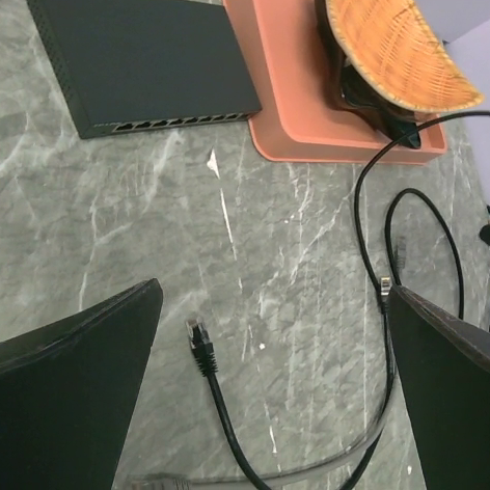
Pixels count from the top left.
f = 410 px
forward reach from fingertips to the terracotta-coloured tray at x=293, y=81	13 in
